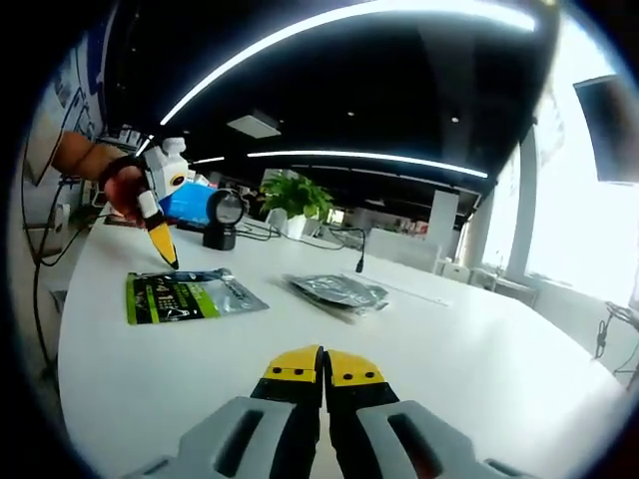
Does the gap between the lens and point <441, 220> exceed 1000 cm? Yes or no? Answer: No
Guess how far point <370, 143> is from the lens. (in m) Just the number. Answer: 3.676
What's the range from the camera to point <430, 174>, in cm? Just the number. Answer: 430.2
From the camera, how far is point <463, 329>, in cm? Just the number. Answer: 28.1
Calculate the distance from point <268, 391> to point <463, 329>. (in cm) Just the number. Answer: 33.9
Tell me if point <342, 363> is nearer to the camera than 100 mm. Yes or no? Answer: Yes
